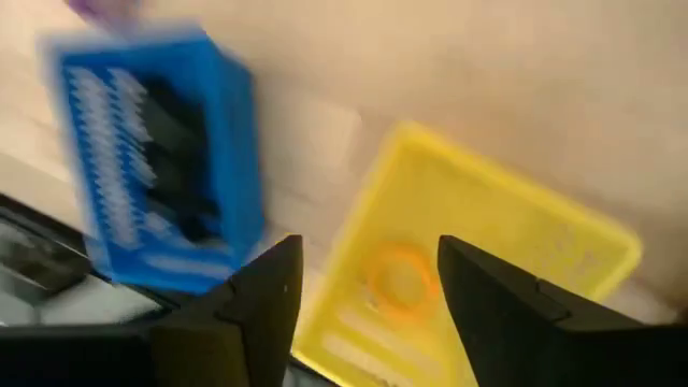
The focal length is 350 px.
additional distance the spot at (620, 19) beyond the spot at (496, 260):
0.080 metres
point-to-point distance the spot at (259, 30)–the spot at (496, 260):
0.200 metres
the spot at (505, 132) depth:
0.194 metres
